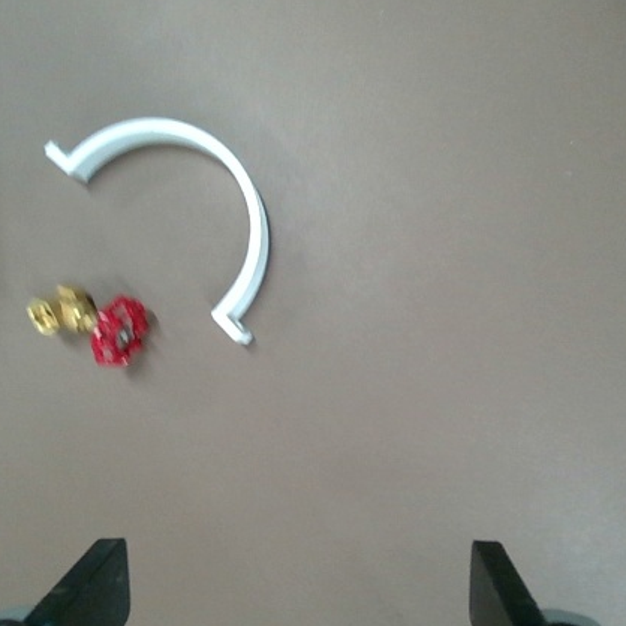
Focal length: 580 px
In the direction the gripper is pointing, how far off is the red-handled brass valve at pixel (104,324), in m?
About 0.227 metres.
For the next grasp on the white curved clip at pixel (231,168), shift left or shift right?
The white curved clip at pixel (231,168)? left.
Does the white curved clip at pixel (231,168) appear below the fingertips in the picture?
No.
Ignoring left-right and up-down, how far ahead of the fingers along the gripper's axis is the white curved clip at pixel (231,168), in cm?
That'd be 26.4 centimetres.
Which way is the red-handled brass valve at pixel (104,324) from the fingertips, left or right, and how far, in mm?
Around 144 millimetres left.
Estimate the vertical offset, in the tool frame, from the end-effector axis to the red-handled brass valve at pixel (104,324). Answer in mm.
Move 61 millimetres up.
